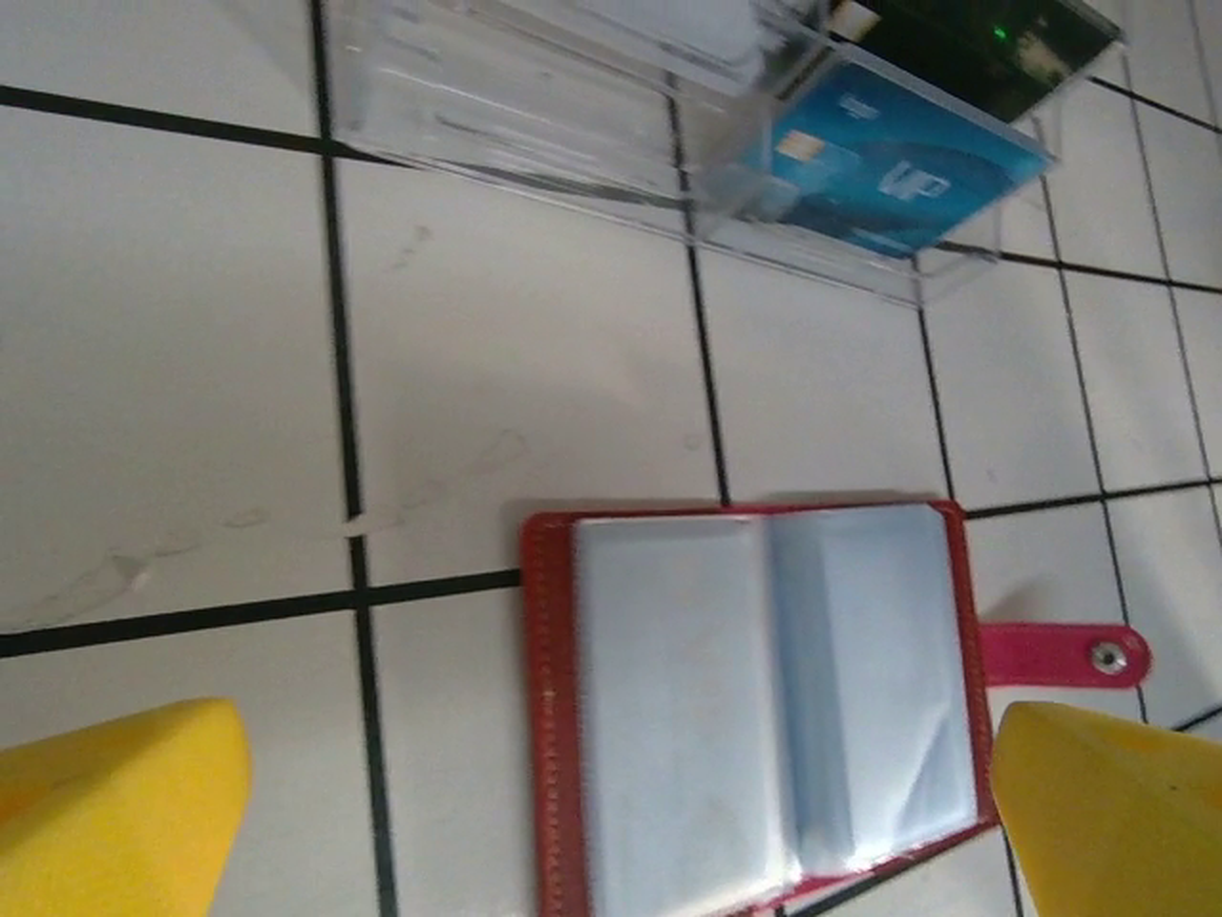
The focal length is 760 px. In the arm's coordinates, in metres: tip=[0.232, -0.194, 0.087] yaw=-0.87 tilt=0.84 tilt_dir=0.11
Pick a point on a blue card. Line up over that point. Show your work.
Blue card: at (898, 163)
Where the gripper would land: (419, 687)
Offset right in the picture ≈ 0.117 m
Offset up in the picture ≈ 0.140 m
Picture right, in the arm's axes = (cos(yaw), sin(yaw)) = (cos(-0.87), sin(-0.87)) = (0.645, -0.764)
Picture up, in the arm's axes = (-sin(yaw), cos(yaw)) = (0.764, 0.645)
Move = offset right · picture right + offset up · picture up = 0.117 · (0.645, -0.764) + 0.140 · (0.764, 0.645) = (0.182, 0.001) m
Goal = tip + move = (0.232, -0.194) + (0.182, 0.001) = (0.414, -0.193) m
Distance to move = √(0.182² + 0.001²) = 0.182 m
Lined up before the move (within 0.02 m)? 0.182 ≥ 0.02, so no
